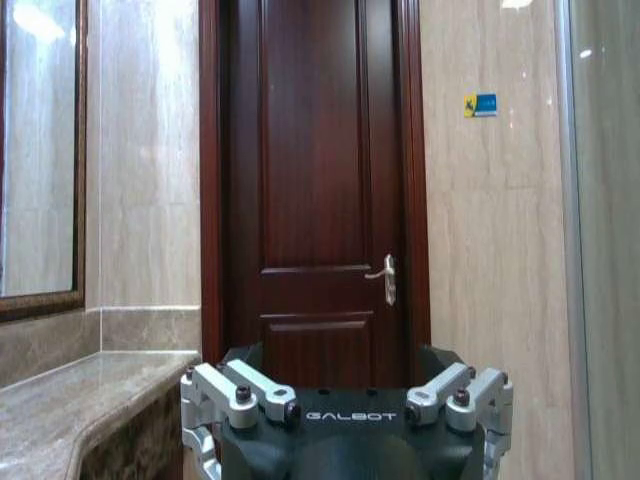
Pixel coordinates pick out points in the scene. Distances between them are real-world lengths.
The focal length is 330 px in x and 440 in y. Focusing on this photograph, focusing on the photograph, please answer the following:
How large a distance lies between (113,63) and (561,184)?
1.749m

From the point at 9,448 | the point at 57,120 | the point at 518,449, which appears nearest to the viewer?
the point at 9,448

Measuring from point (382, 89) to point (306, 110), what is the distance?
319mm

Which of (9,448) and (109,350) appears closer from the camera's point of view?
(9,448)

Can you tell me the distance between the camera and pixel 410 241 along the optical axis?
1.196 m

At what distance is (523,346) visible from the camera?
1.180 meters

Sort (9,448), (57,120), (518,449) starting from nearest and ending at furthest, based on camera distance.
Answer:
1. (9,448)
2. (518,449)
3. (57,120)

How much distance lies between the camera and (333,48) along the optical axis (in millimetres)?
1350

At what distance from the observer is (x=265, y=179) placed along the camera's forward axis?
4.333 feet

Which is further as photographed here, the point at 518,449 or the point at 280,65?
the point at 280,65

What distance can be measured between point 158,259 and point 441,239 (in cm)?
105.5

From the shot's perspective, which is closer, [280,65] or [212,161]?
[212,161]

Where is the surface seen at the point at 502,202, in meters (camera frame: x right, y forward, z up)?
(0.661, 1.212, 0.112)

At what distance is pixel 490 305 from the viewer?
3.903 feet

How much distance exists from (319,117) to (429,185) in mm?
485

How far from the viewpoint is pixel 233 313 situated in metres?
1.282

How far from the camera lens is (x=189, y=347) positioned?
1.174 meters

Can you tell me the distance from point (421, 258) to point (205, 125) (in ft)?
2.894

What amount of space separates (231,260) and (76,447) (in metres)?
0.758

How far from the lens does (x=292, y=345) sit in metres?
1.284

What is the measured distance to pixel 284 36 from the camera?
135.5 centimetres

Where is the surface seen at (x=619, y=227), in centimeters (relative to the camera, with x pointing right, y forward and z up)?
(105.5, 116.5, 4.0)

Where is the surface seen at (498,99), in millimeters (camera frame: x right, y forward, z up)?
(658, 1235, 408)
